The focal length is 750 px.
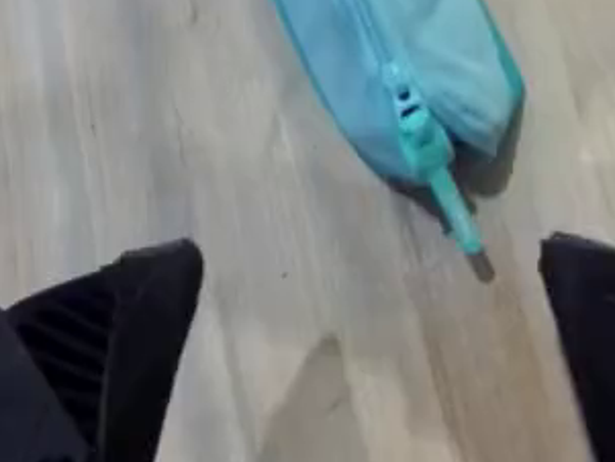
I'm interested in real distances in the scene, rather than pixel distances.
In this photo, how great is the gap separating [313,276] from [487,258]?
0.08 m

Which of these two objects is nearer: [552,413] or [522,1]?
[552,413]

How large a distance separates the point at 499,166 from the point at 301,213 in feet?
0.31

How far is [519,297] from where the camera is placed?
1.041 ft

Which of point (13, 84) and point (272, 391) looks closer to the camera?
point (272, 391)

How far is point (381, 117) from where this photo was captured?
0.868 feet

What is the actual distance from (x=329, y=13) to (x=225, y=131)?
0.353ft

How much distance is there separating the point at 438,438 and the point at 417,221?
9.4 centimetres

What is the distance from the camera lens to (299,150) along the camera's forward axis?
13.94 inches

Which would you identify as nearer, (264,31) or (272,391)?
(272,391)

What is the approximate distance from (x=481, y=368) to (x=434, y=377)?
0.02 metres

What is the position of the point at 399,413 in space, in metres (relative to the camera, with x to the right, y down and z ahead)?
(0.040, 0.079, 0.323)

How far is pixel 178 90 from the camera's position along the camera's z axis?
0.38m

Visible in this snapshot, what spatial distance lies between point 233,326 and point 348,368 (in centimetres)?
5.7

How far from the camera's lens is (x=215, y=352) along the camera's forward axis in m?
0.35

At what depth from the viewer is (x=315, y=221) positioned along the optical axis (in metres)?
0.35

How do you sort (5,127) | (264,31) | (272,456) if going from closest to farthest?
(272,456), (264,31), (5,127)

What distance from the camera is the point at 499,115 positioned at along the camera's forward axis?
0.28 m

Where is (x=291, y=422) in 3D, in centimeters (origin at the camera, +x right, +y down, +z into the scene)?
(-0.7, 8.4, 33.4)

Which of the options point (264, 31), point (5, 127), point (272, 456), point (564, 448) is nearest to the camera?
point (564, 448)

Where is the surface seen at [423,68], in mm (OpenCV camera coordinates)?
(42, -58, 262)

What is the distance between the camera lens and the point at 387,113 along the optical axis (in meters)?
0.26

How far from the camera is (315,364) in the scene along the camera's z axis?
33.5cm
